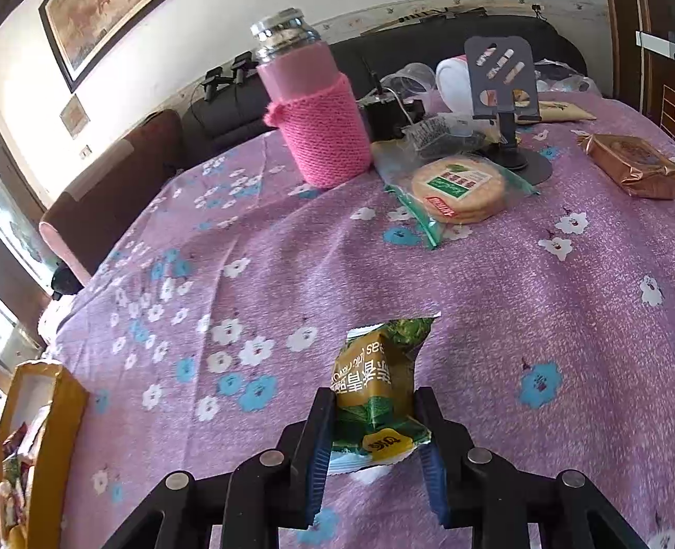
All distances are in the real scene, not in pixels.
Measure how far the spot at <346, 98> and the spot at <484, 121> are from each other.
133 millimetres
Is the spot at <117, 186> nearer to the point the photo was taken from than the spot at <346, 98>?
Nope
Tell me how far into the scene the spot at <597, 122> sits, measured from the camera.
263 millimetres
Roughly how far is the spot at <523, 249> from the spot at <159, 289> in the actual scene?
329 millimetres
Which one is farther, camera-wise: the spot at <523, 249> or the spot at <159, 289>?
The spot at <159, 289>
